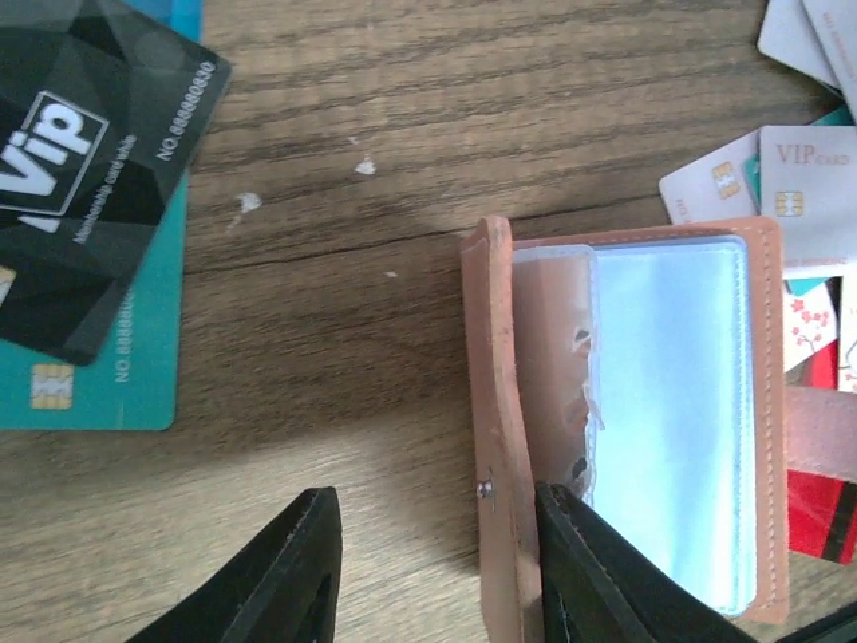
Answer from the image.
Query: From the camera, which is not to the right of the other, the red card near (817, 509) or the teal card near (107, 348)?
Result: the teal card
Query: If the teal card near (107, 348) is handed over to where the red card near (817, 509) sits, which way does it travel in the image, left or right?
Result: right
Query: Say someone nudges the black VIP card near (82, 148) straight toward the middle of the picture. Would it slide right or left?
Result: right
Query: Suppose the wrist-camera picture is spun 180 degrees. Of the teal card near (107, 348) or the red card near (817, 509), which ends up closer to the image's bottom?
Result: the teal card
